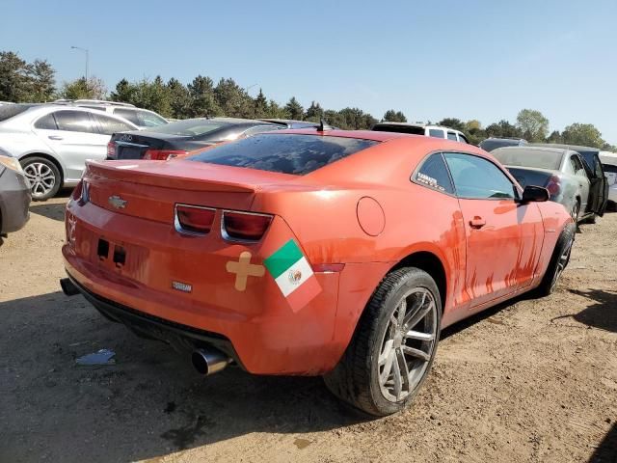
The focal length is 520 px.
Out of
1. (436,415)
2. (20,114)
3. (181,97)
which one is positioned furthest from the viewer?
(181,97)

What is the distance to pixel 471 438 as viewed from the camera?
2.68 m

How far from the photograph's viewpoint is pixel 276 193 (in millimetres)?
2275

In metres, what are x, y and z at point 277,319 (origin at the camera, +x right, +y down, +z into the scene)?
(-0.13, 0.38, 2.23)

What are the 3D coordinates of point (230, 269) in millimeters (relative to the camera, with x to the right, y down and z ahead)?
(-328, 161, 2215)

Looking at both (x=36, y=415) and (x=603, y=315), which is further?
(x=603, y=315)

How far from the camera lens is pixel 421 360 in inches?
119

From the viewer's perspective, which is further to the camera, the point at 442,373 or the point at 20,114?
the point at 20,114

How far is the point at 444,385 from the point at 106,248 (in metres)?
2.13

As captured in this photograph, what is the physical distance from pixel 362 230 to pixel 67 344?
7.25 feet

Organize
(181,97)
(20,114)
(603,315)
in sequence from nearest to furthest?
(603,315)
(20,114)
(181,97)

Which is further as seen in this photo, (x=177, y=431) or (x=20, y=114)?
(x=20, y=114)

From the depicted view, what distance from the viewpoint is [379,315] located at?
2.55 meters

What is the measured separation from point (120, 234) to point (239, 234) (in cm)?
67

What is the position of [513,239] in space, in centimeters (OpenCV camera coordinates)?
(153, 6, 390)

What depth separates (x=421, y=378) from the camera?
3.01 m

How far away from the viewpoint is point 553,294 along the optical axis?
5.33 metres

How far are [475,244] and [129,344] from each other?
2381mm

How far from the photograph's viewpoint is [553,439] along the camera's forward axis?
2711 mm

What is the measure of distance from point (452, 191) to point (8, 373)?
2.89 m

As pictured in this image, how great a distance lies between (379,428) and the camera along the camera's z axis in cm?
272

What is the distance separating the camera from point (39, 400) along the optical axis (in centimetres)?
277

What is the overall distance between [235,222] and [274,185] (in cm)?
26
